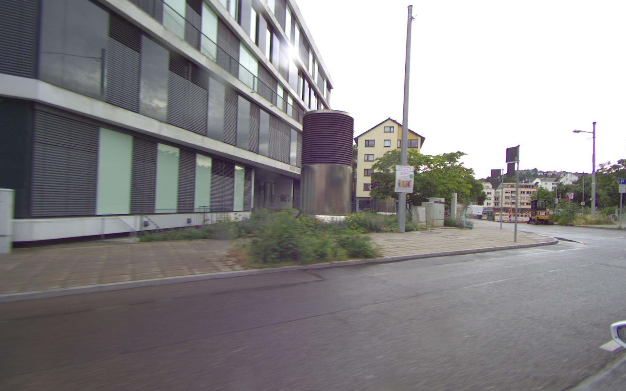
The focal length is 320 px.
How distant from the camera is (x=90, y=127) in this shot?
34.1 feet

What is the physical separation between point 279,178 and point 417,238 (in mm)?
21225

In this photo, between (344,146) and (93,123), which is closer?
(93,123)

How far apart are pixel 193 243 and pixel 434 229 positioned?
1060cm

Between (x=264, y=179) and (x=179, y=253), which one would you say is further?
(x=264, y=179)

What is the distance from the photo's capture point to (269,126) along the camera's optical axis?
2280 centimetres

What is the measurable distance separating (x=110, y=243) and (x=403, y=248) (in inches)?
332

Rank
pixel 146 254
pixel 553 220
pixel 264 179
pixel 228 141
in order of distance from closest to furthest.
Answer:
1. pixel 146 254
2. pixel 228 141
3. pixel 264 179
4. pixel 553 220

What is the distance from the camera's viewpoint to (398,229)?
1467 centimetres

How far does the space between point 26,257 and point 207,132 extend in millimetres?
9985

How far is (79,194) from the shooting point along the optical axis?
33.1 feet

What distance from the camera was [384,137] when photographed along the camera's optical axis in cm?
6223

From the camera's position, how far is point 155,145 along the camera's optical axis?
522 inches

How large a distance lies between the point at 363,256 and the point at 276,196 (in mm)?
23877

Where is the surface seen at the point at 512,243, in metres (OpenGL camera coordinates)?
(7.21, -1.59, -11.75)

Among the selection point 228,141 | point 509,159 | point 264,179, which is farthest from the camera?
point 264,179

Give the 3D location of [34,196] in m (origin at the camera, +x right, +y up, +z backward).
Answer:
(-7.76, 0.04, -8.86)

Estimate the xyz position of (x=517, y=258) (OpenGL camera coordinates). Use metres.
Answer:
(5.60, -1.60, -8.87)

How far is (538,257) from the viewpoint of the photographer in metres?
8.87

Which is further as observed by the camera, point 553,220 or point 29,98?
point 553,220

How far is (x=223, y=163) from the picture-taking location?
1898 centimetres

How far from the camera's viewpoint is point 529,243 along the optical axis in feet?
39.5

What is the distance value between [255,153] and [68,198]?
11239mm
